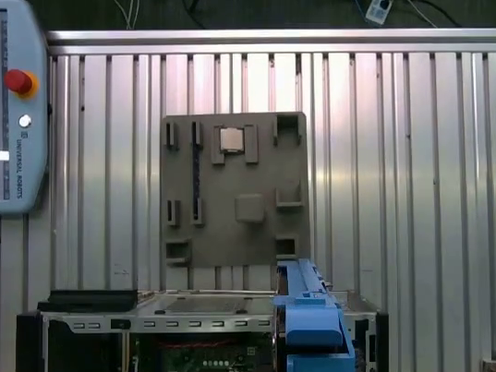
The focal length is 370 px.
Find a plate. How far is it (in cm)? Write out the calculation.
Position in the image: (238, 231)
Edges: (231, 114), (235, 266)
Apparent span = √((235 - 231)² + (266 - 114)²) = 152 px
True span ≈ 21.9 cm
Depth = focal length · true span / apparent span = 370 · 21.9 / 152 = 53.3 cm
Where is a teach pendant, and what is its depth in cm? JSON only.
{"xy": [13, 111], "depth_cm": 49.5}
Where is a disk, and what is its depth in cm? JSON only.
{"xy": [312, 361], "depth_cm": 11.5}
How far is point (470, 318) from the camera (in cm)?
52.9
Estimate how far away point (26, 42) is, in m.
0.498
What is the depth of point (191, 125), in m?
0.504
